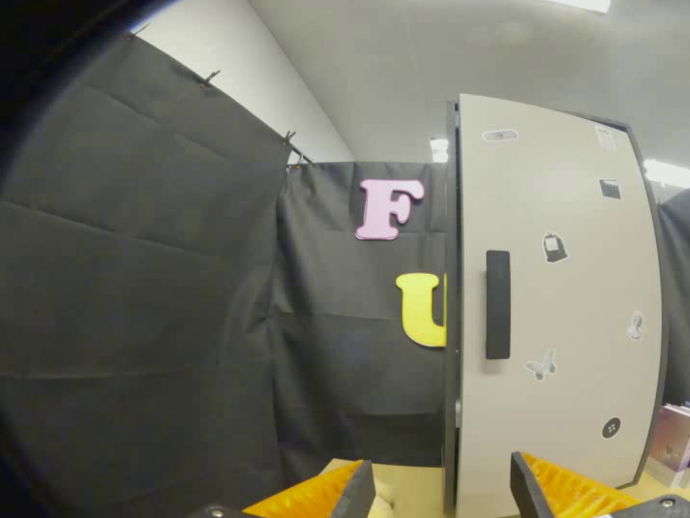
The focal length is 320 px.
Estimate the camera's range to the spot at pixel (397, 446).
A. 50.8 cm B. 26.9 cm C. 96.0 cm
C
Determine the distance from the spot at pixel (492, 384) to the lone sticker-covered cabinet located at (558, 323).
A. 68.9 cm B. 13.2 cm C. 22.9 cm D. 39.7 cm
B
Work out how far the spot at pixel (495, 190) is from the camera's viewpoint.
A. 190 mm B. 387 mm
B
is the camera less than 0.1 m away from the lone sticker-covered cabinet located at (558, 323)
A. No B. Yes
A
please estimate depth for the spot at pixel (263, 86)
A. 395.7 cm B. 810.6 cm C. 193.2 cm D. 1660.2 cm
C
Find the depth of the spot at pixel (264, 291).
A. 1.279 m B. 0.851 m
A
